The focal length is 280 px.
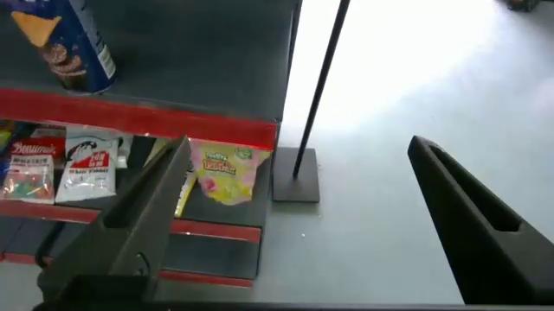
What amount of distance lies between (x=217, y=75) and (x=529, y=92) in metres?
2.379

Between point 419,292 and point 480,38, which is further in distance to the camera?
point 480,38

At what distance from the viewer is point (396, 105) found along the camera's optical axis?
5.659 feet

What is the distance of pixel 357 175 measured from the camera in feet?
4.756

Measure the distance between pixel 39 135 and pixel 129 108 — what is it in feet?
1.893

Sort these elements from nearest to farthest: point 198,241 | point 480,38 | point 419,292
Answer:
point 198,241 → point 419,292 → point 480,38

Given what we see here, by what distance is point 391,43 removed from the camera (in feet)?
6.523

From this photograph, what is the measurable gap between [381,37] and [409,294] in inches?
64.82

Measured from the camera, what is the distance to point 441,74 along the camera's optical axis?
1.902m

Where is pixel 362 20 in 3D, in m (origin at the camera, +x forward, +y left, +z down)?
(2.084, -0.628, -0.995)

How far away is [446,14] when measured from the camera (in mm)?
2226

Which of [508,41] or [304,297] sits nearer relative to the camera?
[304,297]

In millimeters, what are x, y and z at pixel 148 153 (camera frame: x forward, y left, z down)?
(764, 345, -5)

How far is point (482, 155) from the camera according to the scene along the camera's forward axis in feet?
5.386

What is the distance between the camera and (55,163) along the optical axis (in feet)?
2.287

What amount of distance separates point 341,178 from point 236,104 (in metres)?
1.153

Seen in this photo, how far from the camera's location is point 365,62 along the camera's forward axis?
1.869 m

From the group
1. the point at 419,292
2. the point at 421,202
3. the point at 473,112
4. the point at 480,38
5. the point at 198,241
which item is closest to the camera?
the point at 198,241

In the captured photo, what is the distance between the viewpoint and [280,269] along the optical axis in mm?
1175

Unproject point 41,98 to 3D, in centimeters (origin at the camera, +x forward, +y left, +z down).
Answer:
(34.2, 28.4, -6.9)

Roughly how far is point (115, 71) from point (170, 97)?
3.36 inches

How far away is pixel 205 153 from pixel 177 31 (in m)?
0.260

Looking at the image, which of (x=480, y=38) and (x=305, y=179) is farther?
(x=480, y=38)
